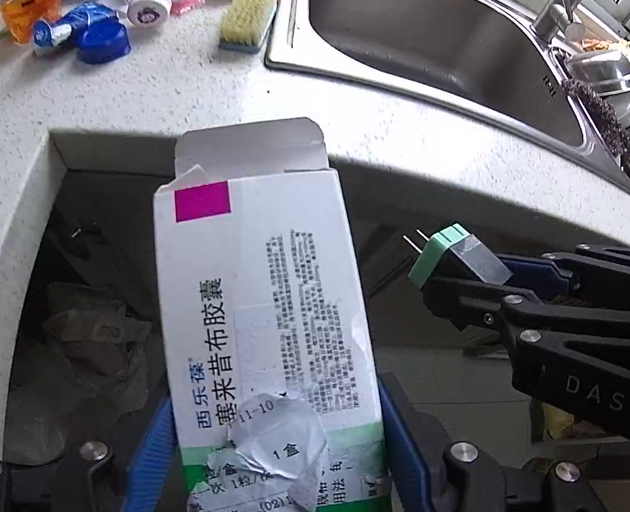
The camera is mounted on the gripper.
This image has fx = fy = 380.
The depth of the surface at column 307, row 386 is 9.2 centimetres.
From the viewpoint of this photo, the surface at column 496, row 397 is 106.2 centimetres away.
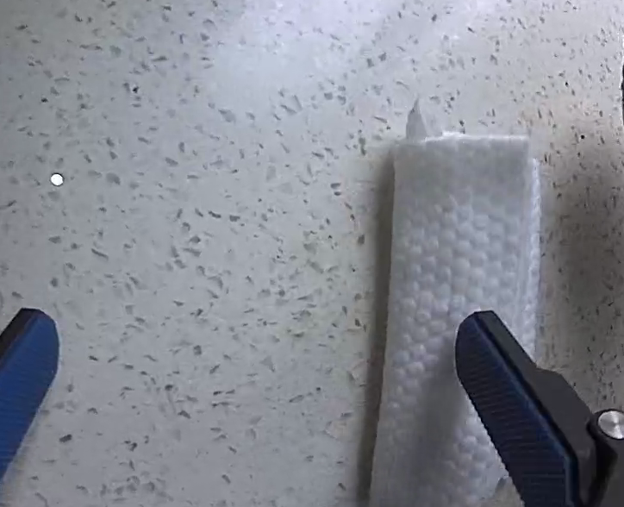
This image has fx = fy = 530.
The depth of the surface at column 133, row 409 is 11.0 centimetres.
From the viewpoint of this photo, the surface at column 357, row 274 is 13.0 centimetres away.
